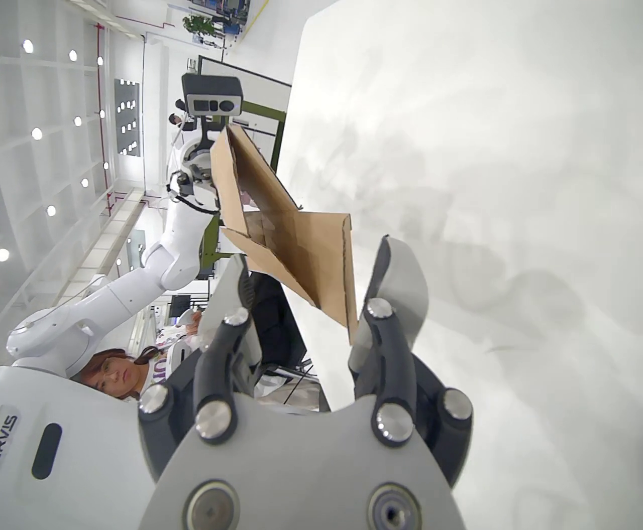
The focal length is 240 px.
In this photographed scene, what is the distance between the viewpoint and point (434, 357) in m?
0.220

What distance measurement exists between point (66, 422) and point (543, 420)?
21.40 inches

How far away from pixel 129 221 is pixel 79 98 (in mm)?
2804

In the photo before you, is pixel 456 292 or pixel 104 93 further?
pixel 104 93

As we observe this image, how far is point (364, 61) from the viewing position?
32.0 centimetres

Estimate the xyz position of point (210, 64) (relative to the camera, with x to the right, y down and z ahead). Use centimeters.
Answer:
(-59.8, -106.5, 133.0)

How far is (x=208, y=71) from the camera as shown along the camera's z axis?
4.401ft

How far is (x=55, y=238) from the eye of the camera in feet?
14.668

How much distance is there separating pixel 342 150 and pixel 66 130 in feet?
22.897

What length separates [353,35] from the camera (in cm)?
34.5

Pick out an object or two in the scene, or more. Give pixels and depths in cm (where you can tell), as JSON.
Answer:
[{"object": "white desk", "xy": [477, 150], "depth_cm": 18.6}, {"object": "brown carton", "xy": [281, 236]}]

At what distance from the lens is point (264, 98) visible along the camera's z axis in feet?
4.613

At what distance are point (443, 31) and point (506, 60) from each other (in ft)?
0.269

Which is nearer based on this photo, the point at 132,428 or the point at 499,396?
the point at 499,396

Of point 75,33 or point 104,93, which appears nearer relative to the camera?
point 75,33

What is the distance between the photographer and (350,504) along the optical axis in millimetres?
45

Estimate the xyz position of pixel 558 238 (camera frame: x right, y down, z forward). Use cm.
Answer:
(15.3, -0.6, 13.8)

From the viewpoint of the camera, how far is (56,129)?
4.257 metres
